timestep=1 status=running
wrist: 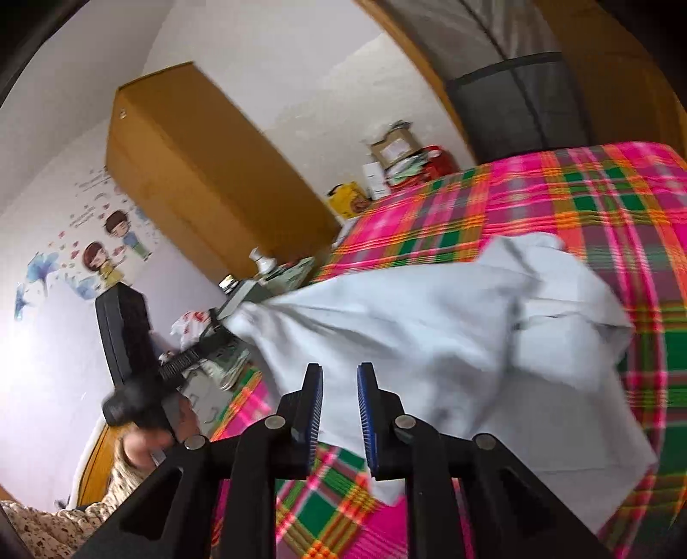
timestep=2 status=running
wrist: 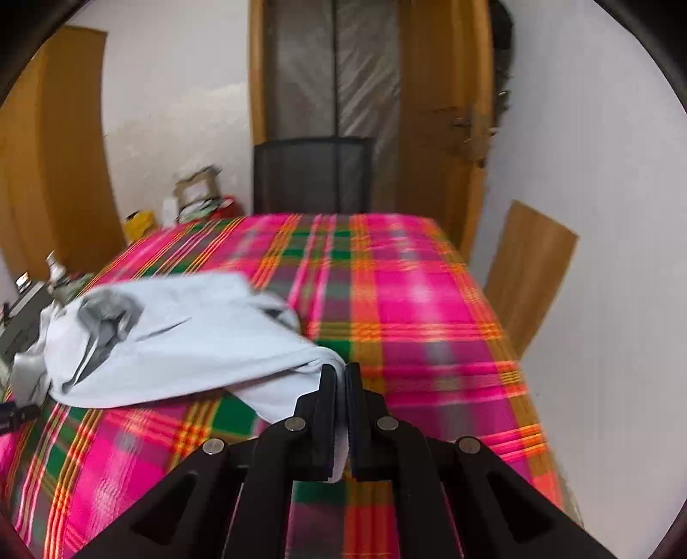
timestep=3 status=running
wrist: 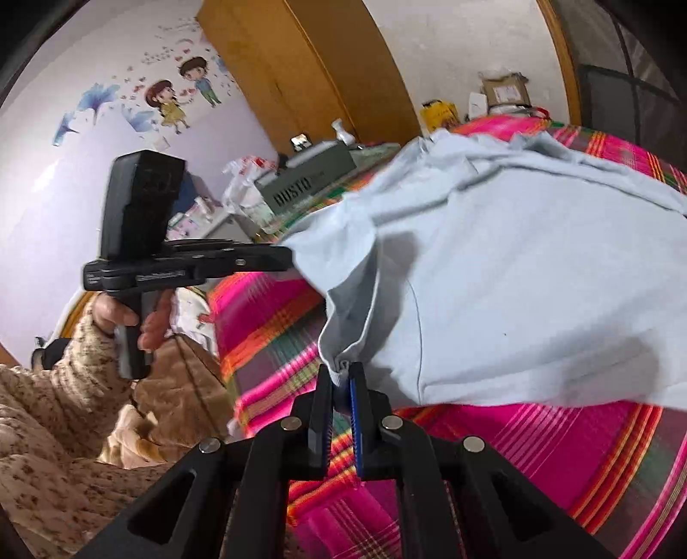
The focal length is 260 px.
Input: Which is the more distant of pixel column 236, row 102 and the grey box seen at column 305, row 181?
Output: pixel column 236, row 102
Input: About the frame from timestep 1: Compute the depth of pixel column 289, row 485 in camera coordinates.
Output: 21.4 cm
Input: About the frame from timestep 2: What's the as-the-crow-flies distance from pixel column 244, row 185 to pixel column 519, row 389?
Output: 139.5 cm
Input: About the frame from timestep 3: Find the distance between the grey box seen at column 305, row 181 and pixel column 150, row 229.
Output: 68.9 cm
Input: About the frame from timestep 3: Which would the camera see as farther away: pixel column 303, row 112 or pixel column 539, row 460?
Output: pixel column 303, row 112
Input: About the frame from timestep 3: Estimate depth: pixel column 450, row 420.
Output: 12.7 cm
